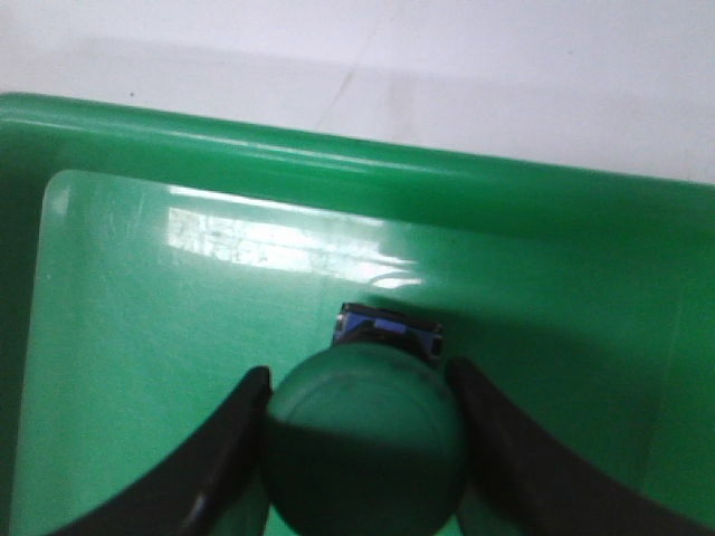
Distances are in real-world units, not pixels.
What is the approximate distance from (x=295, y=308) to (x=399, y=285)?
36 mm

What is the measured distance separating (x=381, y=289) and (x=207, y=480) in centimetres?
11.2

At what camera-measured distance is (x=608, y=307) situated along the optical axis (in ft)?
0.554

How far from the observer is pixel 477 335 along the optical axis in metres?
0.176

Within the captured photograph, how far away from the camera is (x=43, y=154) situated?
0.600 ft

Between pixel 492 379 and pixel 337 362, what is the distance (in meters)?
0.091

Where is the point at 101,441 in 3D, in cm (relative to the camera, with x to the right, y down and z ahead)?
(-9.0, 6.6, 19.8)

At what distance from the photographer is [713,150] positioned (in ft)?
0.531

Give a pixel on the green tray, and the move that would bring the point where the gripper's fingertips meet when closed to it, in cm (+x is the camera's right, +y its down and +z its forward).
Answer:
(169,336), offset (-6.7, -0.3, 7.6)

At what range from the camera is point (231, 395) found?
3.92 inches

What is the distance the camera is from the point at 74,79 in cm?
19.4

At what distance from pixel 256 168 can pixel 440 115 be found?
60mm

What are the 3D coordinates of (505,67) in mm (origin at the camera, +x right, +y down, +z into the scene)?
(46, -58, 170)

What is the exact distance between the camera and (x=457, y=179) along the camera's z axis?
14.9 centimetres

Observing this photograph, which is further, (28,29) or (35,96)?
(28,29)

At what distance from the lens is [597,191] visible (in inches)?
5.58

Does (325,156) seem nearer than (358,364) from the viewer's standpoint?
No

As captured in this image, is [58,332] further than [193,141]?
Yes
